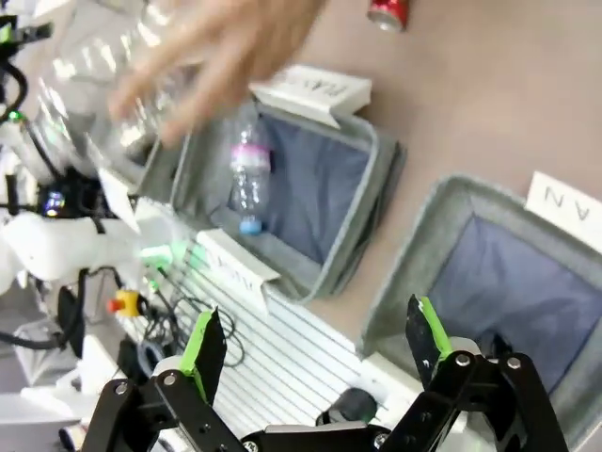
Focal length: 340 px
nearer the camera? the spot at pixel (280, 322) or the spot at pixel (41, 370)
spot at pixel (280, 322)
Is the spot at pixel (224, 436) in excess of 20 centimeters from the lens?
no
The spot at pixel (405, 166) vs the spot at pixel (135, 191), which is nearer the lens?
spot at pixel (405, 166)
Kindly provide the distance between the spot at pixel (280, 322) and the spot at pixel (267, 212). (in centimetres) Number only.
27
From this vantage point, how far off is the spot at pixel (267, 212)? (in centimetres) Number only.
52
what depth is the spot at pixel (151, 403) at
(in centimetres) Number only.
10
